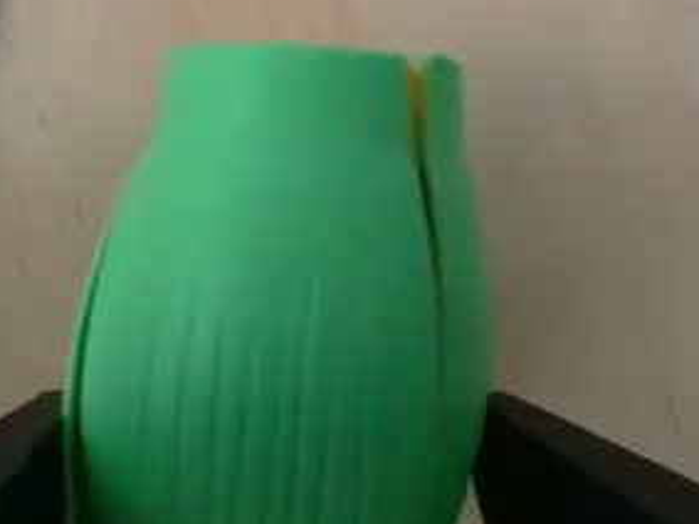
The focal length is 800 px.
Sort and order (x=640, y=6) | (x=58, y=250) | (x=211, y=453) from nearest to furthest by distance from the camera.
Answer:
(x=211, y=453)
(x=58, y=250)
(x=640, y=6)

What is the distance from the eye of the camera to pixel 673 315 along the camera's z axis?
140 millimetres

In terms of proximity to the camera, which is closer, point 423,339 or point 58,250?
point 423,339

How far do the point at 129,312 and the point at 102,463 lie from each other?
1.7 cm

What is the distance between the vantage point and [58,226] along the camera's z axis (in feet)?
0.37

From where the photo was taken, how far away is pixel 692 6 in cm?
13.7

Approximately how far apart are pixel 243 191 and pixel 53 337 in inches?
1.92

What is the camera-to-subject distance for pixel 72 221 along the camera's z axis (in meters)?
0.11

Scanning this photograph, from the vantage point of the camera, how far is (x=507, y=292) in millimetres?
133

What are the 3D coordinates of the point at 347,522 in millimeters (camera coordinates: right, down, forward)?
(0, 28, 87)

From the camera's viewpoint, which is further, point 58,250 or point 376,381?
point 58,250

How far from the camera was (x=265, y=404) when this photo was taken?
0.271ft

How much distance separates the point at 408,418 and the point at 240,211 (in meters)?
0.03

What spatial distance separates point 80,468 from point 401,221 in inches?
1.81

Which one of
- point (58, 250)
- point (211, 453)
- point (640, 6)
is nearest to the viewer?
point (211, 453)

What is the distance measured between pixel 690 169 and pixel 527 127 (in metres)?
0.03

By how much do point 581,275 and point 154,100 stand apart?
73 mm

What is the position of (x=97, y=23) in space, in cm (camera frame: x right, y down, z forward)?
(-3.6, -3.5, 11.3)

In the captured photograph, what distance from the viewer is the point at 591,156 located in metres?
0.13

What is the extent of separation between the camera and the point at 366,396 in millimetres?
85

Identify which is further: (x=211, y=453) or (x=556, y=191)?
(x=556, y=191)

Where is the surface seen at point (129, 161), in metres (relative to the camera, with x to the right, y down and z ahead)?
(-0.032, -0.015, 0.115)

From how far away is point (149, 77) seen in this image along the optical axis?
0.378ft
